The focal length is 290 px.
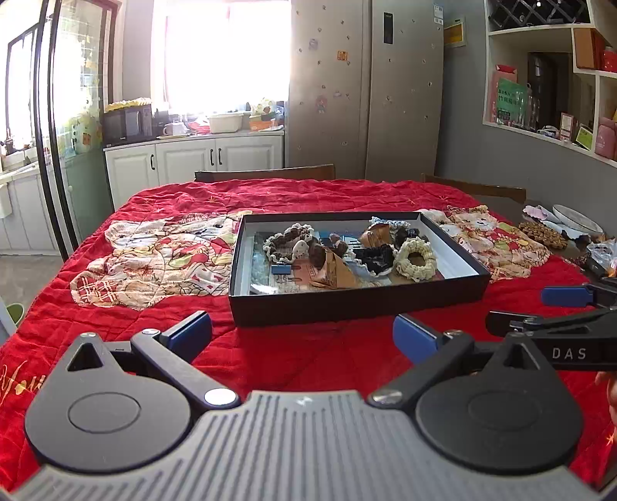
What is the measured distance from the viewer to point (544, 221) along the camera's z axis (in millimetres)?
630

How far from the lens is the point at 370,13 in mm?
1180

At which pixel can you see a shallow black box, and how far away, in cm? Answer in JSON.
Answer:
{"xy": [354, 305], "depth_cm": 29.8}

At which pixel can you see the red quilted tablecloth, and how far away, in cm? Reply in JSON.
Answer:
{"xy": [174, 201], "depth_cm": 62.5}

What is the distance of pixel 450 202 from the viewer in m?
0.67

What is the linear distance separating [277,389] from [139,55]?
264.2cm

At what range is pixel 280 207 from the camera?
612 millimetres

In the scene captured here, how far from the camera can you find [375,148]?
155.3 centimetres

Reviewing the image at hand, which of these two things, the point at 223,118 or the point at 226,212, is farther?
the point at 223,118

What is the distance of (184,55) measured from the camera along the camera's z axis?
186.0cm

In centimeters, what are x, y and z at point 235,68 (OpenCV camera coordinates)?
(-56.9, -143.4, 196.8)

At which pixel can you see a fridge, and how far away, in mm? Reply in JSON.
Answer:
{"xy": [365, 84], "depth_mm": 1385}

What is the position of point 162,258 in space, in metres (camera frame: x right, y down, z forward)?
(-0.224, 0.021, 0.410)

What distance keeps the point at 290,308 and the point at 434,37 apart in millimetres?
1804

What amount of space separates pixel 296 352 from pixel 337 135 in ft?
4.74

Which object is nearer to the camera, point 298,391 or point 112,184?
point 298,391

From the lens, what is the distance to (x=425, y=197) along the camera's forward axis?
27.33 inches

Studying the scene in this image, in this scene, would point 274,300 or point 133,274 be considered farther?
point 133,274

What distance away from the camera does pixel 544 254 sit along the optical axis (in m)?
0.44

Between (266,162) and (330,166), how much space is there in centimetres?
107.5
